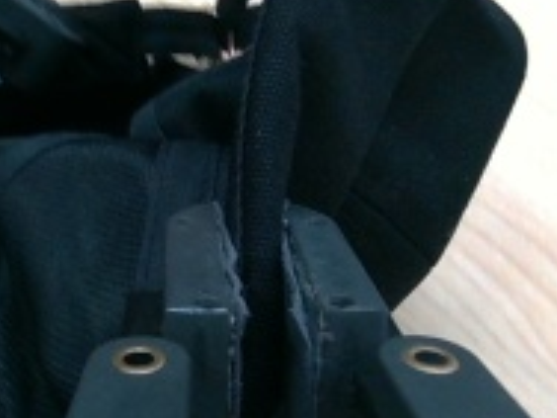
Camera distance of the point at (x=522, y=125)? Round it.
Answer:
28cm
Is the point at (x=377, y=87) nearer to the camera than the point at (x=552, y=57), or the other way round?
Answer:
The point at (x=377, y=87)
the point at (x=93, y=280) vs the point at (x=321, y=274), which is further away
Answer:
The point at (x=93, y=280)
